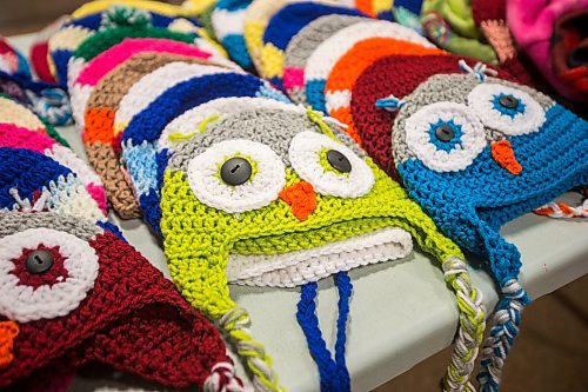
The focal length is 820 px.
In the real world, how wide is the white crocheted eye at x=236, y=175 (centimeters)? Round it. Roughly 8 centimeters.
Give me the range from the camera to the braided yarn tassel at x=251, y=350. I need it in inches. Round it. Roughly 25 inches.
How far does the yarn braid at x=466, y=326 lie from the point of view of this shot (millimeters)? Roughly 673 millimeters.
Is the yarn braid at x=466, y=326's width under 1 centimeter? No.
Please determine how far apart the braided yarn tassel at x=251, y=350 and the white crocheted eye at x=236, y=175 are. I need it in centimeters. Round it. Roughly 14 centimeters.
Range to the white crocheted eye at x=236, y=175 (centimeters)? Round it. Roughly 67 centimeters.
